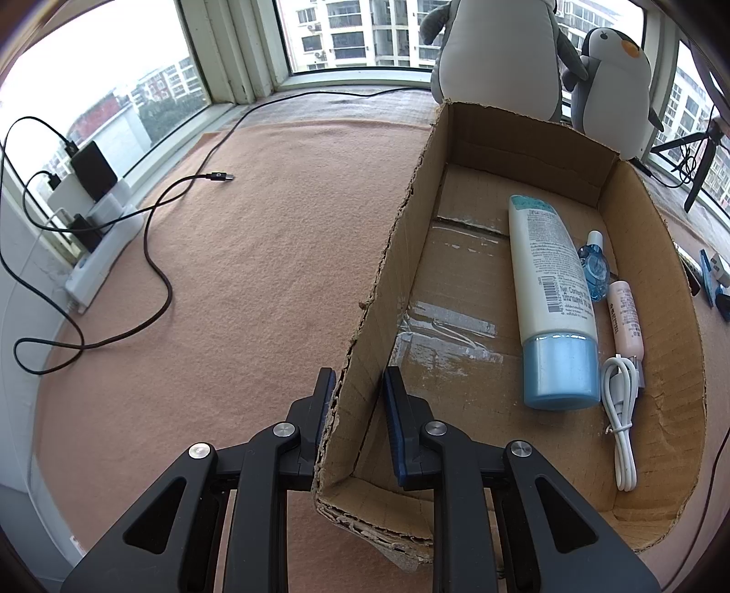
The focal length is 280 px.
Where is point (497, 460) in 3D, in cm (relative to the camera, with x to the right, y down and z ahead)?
(4.0, 4.7, 6.6)

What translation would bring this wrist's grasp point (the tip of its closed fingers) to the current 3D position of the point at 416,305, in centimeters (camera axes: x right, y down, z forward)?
(3.1, -3.3, 2.0)

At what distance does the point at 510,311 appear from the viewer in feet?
0.467

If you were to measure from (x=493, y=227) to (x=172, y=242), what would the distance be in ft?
0.875

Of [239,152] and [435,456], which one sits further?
[239,152]

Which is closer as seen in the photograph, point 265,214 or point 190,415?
point 190,415

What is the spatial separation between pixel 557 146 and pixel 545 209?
78mm

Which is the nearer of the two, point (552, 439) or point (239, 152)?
point (552, 439)

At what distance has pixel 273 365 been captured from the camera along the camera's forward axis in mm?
146

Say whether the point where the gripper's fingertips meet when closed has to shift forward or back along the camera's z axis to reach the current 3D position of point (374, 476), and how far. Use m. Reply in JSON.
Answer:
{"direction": "back", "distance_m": 0.021}

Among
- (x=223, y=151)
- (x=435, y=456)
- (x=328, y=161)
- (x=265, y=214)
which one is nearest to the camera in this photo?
(x=435, y=456)

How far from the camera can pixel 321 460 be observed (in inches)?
2.59

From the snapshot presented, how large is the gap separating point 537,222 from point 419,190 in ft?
0.258

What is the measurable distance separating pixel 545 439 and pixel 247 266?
20.9 cm

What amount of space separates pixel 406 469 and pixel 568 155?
9.83 inches

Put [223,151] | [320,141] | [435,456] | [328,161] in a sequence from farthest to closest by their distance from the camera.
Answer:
[223,151], [320,141], [328,161], [435,456]

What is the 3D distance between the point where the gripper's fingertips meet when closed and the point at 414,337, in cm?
3.5

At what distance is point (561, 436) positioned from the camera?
103 mm

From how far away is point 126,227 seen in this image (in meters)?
0.215

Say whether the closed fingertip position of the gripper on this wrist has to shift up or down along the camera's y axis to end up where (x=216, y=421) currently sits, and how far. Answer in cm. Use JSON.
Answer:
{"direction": "down", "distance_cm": 3.1}

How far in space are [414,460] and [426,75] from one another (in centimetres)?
51.3

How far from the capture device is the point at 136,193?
267 mm

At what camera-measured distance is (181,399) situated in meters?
0.139

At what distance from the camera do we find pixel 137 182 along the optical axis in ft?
0.874

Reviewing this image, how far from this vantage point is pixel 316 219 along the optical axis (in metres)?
0.199

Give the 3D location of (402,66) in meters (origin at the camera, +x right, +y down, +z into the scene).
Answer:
(0.073, -0.408, 0.352)

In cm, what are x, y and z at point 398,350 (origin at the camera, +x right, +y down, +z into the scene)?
(1.9, 2.3, 13.8)
